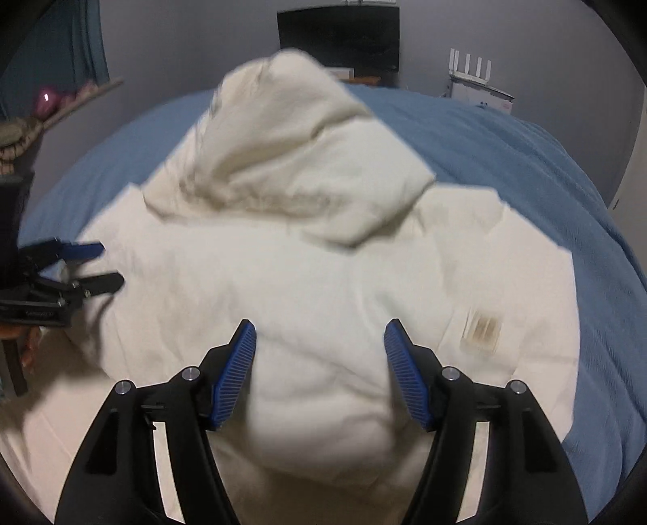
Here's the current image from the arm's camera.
Query: What distance is the small tan label at (481,329) from the camera at? Report lengths in metres.
Result: 0.134
Query: How far away from the viewer does the point at (214,79) sit? Report lengths in metres.
Result: 1.524
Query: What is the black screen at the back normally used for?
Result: Displaying pictures or video
Query: Which of the white router at (470,78) and the blue cover at (525,170) is at the front, depth-wise?
Result: blue cover
Query: distance between the point at (368,102) and the point at (407,217)? Report lengths in metres.
Result: 0.462
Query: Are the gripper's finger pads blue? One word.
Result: Yes
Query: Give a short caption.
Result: Grippers over a crumpled cream cloth
